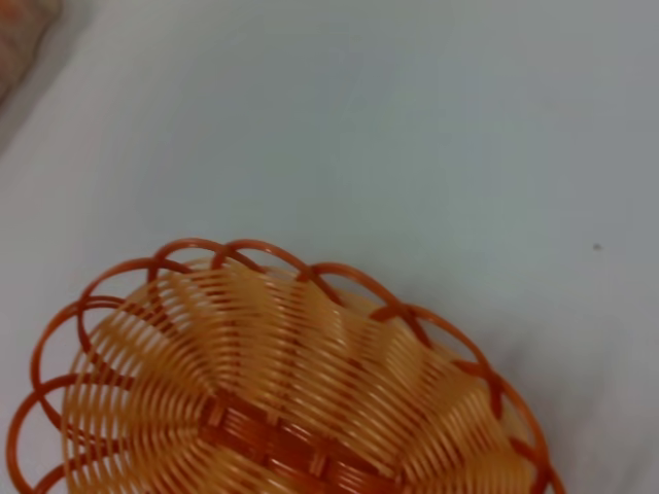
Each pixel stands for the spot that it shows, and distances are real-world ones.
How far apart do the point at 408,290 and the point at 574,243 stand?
2.37 inches

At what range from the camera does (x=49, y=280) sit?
0.271 m

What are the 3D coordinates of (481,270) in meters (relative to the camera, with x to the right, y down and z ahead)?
(0.052, 0.008, 0.225)

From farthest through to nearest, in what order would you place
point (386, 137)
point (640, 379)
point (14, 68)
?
point (14, 68) > point (386, 137) > point (640, 379)

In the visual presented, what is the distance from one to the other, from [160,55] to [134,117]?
0.106ft

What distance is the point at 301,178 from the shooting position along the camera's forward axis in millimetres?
254

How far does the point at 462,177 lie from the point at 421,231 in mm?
26

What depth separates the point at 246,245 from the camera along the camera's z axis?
250 millimetres

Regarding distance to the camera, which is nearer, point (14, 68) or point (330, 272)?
point (330, 272)

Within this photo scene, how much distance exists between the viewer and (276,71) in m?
0.271

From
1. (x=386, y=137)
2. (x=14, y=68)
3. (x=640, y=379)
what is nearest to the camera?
(x=640, y=379)

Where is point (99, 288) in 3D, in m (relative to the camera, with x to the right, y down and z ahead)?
(-0.099, 0.017, 0.262)

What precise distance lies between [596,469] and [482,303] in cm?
6.3

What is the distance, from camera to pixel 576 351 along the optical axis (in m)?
0.210

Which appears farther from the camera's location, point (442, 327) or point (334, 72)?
point (334, 72)

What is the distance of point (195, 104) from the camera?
277 mm

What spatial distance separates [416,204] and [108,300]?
13.0 cm

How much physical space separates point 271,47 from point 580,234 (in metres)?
0.151

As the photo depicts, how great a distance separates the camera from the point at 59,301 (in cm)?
26.7

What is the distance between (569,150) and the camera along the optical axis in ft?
0.753

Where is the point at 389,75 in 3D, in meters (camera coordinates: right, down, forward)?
(0.022, -0.071, 0.257)

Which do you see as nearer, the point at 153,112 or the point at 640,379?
the point at 640,379

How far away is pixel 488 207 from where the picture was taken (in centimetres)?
23.1
